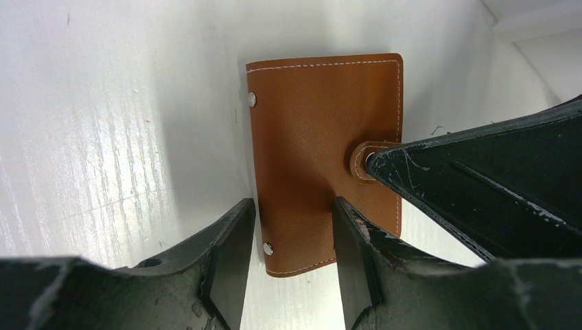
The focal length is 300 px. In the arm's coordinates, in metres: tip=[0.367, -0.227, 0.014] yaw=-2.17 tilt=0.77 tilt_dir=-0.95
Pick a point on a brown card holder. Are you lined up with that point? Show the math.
Brown card holder: at (326, 109)
Going straight down, the gripper lands at: (291, 203)
Error right in the image ≈ 0.014 m
Error up in the image ≈ 0.046 m
Image right, in the arm's axes = (cos(yaw), sin(yaw)) = (cos(-2.17), sin(-2.17)) = (-0.564, -0.826)
Image up, in the arm's axes = (-sin(yaw), cos(yaw)) = (0.826, -0.564)
Move = error right · image right + error up · image up = 0.014 · (-0.564, -0.826) + 0.046 · (0.826, -0.564) = (0.030, -0.038) m
Goal = tip + move = (0.367, -0.227) + (0.030, -0.038) = (0.397, -0.265) m
Distance to move = √(0.030² + (-0.038)²) = 0.048 m
Lined up (within 0.02 m)? 0.048 ≥ 0.02, so no
